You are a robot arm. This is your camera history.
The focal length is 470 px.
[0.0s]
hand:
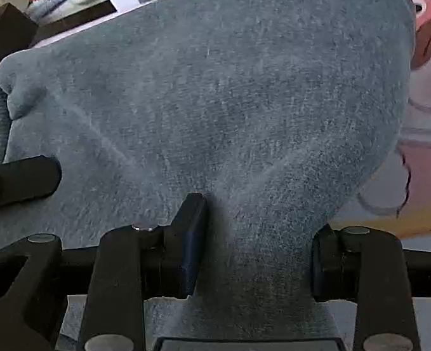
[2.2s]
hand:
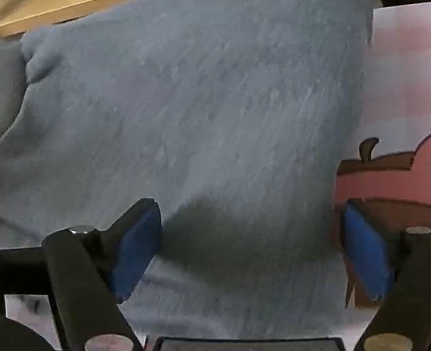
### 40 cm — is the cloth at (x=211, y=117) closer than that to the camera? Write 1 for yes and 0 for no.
1

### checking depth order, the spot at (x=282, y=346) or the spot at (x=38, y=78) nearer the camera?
the spot at (x=282, y=346)

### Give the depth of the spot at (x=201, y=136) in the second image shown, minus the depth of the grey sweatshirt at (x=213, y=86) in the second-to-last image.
4.8 cm

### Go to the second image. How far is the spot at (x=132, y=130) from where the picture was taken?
20.5 cm

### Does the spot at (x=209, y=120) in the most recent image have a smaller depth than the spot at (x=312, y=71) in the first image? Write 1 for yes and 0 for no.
0

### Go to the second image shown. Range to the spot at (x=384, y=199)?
21.0 cm

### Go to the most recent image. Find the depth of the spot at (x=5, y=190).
20.7 cm

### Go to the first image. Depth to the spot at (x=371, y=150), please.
11.5 cm

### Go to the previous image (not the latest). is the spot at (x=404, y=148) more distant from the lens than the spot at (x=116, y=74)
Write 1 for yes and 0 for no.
1

